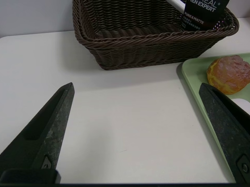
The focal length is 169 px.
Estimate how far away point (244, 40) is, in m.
0.43
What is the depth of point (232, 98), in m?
0.32
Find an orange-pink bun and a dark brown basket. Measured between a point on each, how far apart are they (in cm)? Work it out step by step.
Orange-pink bun: at (230, 74), depth ≈ 29.2 cm
Dark brown basket: at (139, 44), depth ≈ 27.1 cm
Offset across the image ≈ 16.8 cm
Depth offset = 29.2 - 27.1 = 2.1 cm
Total distance = √(offset across the image² + depth offset²) = √(16.8² + 2.1²) = 16.9 cm
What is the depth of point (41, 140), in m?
0.07
